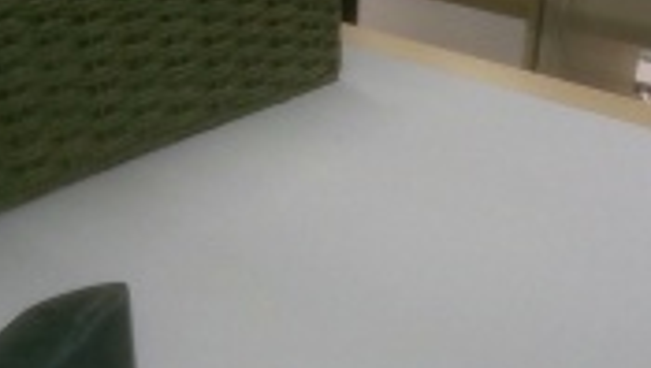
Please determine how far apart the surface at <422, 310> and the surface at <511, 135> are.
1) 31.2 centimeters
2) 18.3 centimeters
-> 2)
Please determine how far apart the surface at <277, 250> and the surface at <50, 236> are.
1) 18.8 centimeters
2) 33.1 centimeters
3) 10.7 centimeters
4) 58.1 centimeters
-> 3)
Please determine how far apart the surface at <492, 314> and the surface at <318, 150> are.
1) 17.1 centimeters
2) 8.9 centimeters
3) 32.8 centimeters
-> 1)
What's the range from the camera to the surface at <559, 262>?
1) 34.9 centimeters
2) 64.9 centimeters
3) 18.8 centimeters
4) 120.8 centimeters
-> 1)
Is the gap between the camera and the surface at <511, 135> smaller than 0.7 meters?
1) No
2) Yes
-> 2)
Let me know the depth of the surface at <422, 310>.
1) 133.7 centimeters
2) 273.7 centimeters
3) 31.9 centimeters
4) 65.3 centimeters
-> 3)
